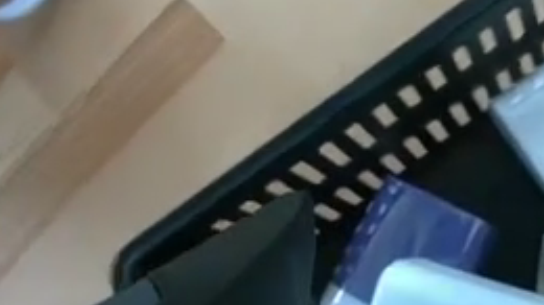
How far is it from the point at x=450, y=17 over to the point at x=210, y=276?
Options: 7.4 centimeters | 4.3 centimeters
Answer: 7.4 centimeters
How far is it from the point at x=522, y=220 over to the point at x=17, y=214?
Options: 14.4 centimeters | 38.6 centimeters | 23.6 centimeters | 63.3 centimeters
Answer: 14.4 centimeters
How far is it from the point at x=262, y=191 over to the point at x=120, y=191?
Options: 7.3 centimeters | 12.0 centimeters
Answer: 7.3 centimeters
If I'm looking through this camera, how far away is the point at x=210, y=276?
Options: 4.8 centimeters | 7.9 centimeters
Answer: 7.9 centimeters
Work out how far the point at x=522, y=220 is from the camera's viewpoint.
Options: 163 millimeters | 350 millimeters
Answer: 163 millimeters
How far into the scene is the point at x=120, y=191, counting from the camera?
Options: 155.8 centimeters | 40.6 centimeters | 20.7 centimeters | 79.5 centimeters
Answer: 20.7 centimeters
